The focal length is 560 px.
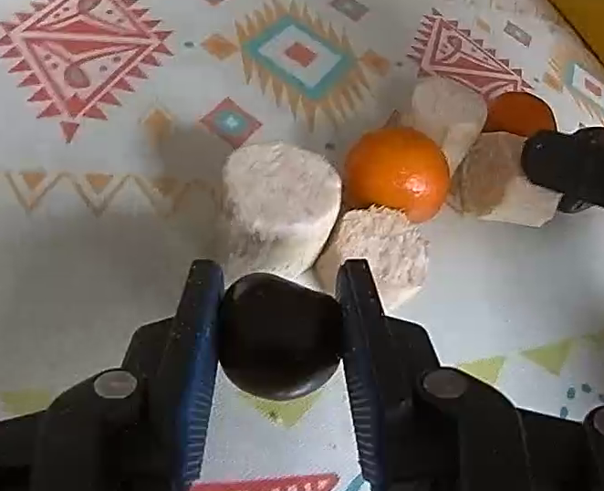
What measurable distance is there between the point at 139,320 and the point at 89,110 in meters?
0.080

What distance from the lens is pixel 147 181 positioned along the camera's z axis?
171 mm

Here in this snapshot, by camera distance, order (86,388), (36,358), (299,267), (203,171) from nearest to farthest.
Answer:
(86,388)
(36,358)
(299,267)
(203,171)

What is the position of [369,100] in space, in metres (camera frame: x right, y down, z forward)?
(0.028, -0.059, 0.223)

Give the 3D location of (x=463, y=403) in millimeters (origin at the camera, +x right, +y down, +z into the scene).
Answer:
(23, 24, 77)

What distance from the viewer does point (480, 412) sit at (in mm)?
75

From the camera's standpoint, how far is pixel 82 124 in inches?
6.89

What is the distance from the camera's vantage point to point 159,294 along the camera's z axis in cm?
15.1

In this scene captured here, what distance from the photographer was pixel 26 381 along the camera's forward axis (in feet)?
0.411

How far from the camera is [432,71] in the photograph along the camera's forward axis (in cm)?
25.0

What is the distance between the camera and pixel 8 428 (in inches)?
2.93

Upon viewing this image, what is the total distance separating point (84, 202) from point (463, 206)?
0.129 metres

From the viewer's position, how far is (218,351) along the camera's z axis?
4.39 inches

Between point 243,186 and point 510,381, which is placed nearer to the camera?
point 243,186

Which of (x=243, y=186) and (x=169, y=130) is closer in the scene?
(x=243, y=186)

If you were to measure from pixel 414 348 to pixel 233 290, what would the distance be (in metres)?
0.040

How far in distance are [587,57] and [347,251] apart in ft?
0.855

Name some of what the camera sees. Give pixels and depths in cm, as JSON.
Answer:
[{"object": "dark round fruit", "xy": [280, 341], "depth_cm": 10.9}]
